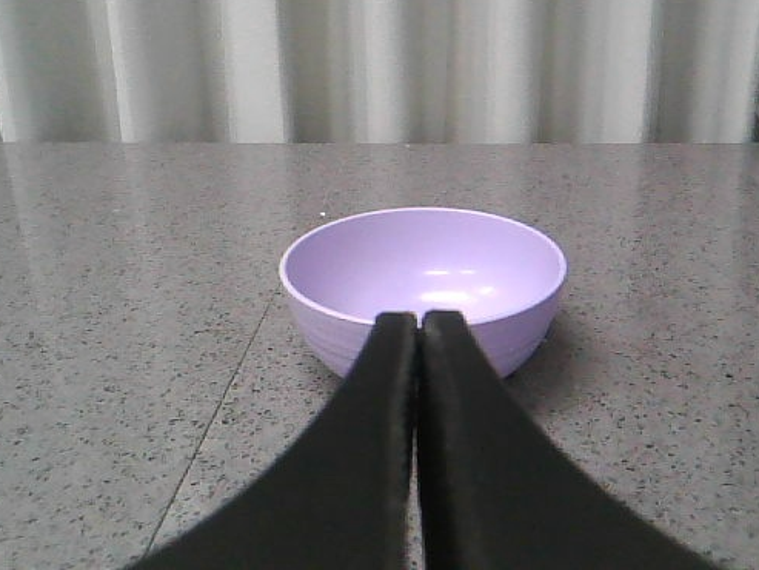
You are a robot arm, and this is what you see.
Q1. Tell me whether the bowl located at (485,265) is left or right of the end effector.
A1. right

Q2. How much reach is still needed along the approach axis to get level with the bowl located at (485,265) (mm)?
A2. 261

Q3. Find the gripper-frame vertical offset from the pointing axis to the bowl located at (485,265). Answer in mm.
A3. down: 119

